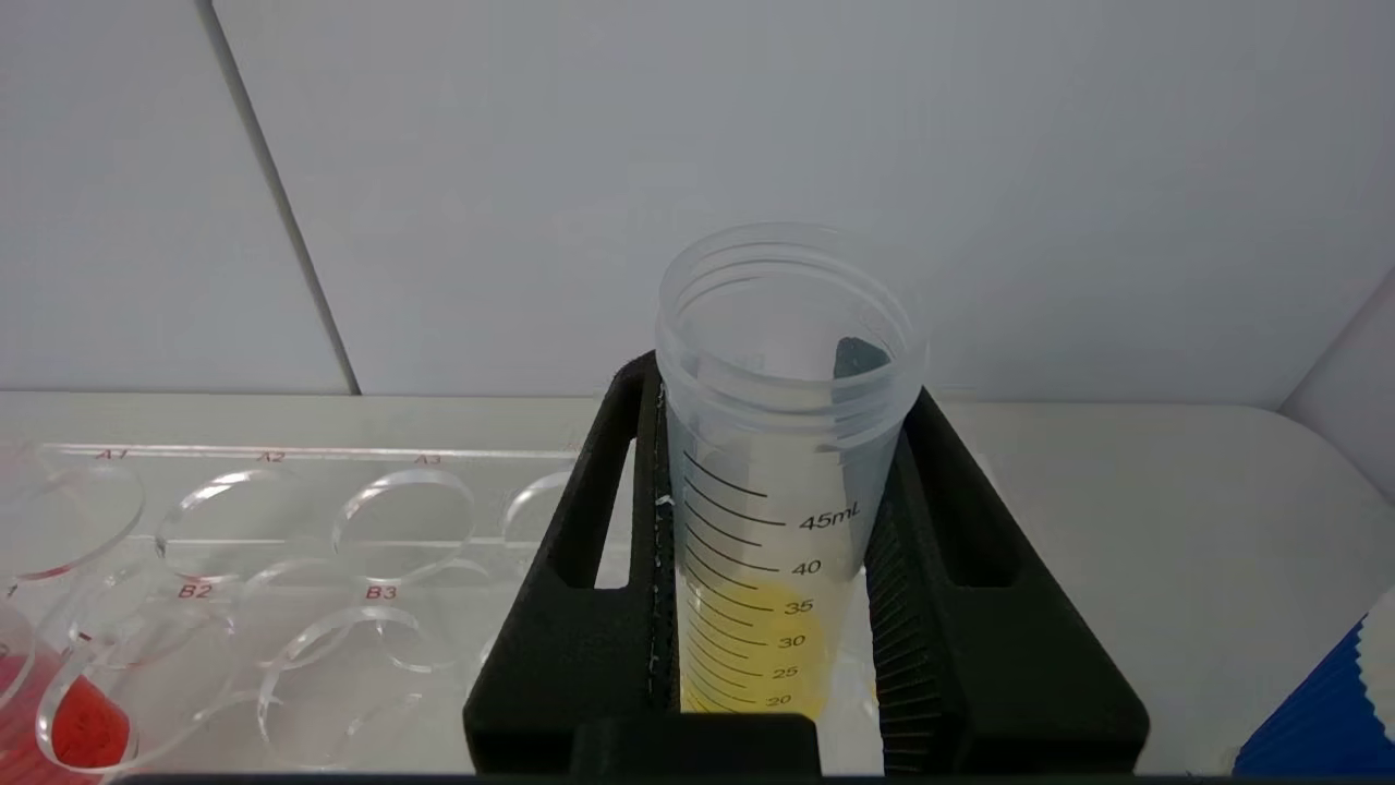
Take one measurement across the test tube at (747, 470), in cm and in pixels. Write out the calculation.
Actual size ≈ 3.5 cm
Edges: (670, 470), (887, 470)
Size in pixels = 887 − 670 = 217 px
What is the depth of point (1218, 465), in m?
0.283
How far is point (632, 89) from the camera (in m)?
0.214
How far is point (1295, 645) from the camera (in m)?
0.224
